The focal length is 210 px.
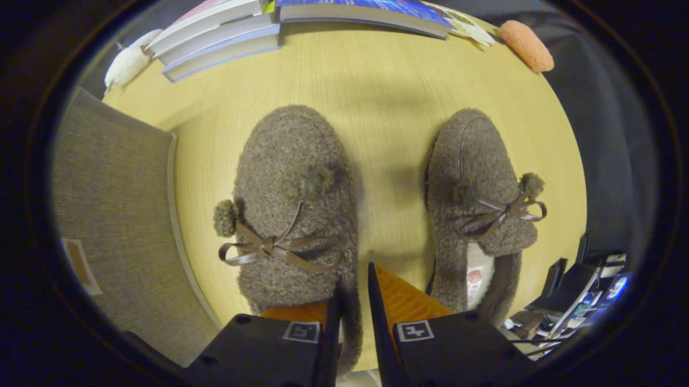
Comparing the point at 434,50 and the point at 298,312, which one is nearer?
the point at 298,312

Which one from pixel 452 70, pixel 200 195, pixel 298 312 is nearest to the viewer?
pixel 298 312

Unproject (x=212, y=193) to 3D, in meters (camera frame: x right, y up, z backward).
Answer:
(-0.118, -0.001, -0.158)

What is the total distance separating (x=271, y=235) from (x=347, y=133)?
0.122 metres

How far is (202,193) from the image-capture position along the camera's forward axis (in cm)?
15.7

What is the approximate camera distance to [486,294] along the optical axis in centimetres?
13.3

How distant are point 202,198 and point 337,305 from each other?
0.153 m

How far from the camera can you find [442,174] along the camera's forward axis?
141 millimetres

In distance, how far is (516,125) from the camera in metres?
0.203

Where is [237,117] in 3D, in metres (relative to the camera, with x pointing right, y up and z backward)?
(-0.106, 0.083, -0.169)

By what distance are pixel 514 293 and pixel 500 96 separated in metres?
0.299

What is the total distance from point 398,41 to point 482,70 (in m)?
0.145

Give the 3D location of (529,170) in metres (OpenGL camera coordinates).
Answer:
(0.251, 0.036, -0.195)

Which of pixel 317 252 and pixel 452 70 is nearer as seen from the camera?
pixel 317 252

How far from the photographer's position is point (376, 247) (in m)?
0.167

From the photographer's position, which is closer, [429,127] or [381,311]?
[381,311]

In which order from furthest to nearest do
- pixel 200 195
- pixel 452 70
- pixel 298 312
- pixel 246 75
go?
pixel 452 70 → pixel 246 75 → pixel 200 195 → pixel 298 312

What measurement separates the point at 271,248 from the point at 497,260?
0.179 metres

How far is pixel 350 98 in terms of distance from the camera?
18.2 centimetres

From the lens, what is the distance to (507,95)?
0.211 metres

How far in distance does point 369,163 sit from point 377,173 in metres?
0.012

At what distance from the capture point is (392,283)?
0.113m

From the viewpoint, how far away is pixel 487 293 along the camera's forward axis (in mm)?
134
